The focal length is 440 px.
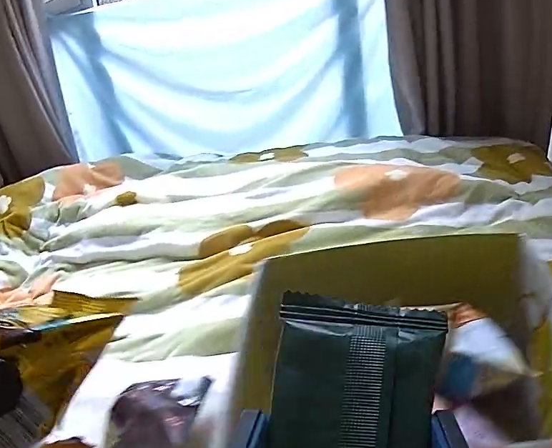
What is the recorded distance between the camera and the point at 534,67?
121.0 cm

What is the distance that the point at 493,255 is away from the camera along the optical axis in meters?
0.385

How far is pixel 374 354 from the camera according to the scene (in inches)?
4.53

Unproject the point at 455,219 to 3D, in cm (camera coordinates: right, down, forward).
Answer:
(40.5, -1.9, 94.8)

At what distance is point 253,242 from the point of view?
38.53 inches

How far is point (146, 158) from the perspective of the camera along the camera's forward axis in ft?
4.797

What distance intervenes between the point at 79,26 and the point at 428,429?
1.751 m

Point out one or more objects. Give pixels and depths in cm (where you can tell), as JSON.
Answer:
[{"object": "open yellow-green box", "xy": [392, 261], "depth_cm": 41.0}, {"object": "flowered quilt", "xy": [272, 204], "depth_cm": 107.2}, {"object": "curtained window", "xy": [215, 26]}]

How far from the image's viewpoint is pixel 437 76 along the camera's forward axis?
4.229 ft

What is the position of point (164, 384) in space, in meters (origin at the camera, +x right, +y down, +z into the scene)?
(-0.111, 0.147, 0.391)

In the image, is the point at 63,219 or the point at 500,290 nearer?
the point at 500,290

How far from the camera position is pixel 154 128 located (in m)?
1.656

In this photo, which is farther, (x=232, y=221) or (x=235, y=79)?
(x=235, y=79)

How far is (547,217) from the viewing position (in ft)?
2.876

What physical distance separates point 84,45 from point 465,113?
1398 mm

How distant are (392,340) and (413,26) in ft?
4.319

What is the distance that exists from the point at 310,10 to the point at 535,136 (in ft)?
2.918

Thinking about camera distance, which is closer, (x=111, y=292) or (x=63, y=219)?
(x=111, y=292)
